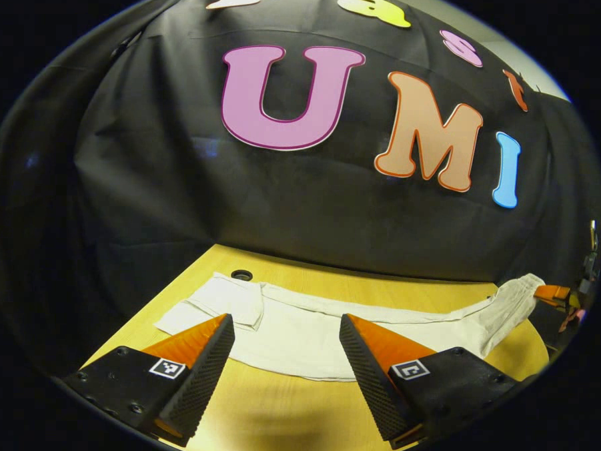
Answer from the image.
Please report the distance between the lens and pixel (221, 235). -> about 56.1 cm
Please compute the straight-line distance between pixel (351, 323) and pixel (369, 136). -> about 40.7 cm
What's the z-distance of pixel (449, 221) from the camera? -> about 47.7 cm
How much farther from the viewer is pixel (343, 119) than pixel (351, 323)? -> about 25.4 cm
